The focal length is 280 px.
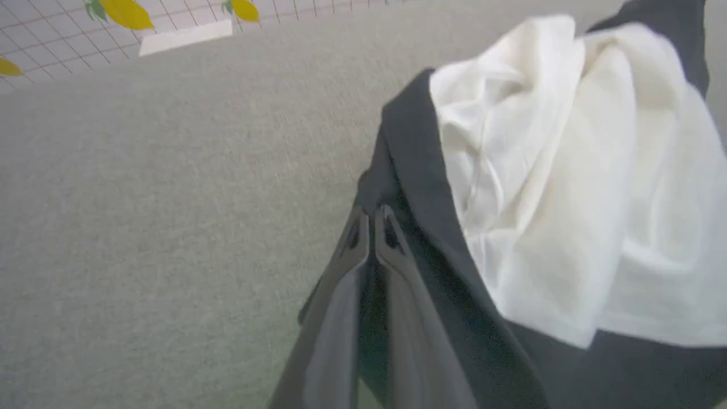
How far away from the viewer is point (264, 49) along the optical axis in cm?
25.0

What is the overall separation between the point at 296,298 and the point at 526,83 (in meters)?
0.154

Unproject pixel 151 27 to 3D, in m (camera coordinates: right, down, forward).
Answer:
(-0.503, -0.402, 0.639)

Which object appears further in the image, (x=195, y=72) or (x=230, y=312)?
(x=195, y=72)

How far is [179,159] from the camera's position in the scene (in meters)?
0.180

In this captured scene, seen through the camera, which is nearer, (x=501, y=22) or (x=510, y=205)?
(x=510, y=205)

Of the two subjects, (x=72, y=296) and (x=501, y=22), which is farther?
(x=501, y=22)

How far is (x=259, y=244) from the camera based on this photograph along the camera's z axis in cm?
15.1

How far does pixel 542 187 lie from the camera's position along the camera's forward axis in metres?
0.122

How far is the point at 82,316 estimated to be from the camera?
13.2cm

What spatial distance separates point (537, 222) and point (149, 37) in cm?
88.1

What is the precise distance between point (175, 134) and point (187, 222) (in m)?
0.075

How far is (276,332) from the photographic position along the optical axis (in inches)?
5.14

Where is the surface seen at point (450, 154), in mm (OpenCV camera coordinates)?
(43, -20, 133)

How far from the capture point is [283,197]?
16.5 cm

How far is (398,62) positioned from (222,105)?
0.146 m

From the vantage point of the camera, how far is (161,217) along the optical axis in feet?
0.521
